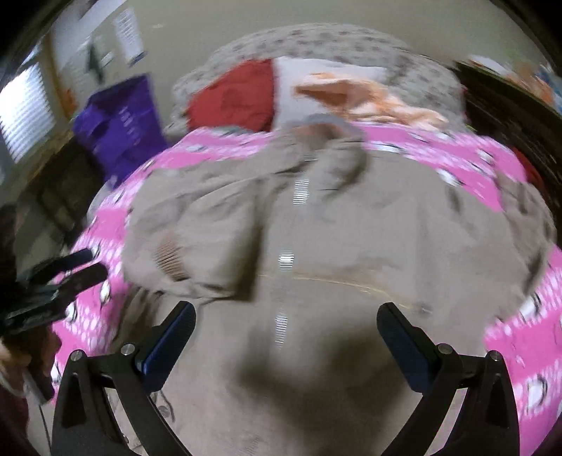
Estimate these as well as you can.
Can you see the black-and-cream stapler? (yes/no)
no
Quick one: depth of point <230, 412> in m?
0.144
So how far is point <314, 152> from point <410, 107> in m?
0.443
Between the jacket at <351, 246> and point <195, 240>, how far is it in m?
0.170
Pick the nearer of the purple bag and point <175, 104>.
purple bag
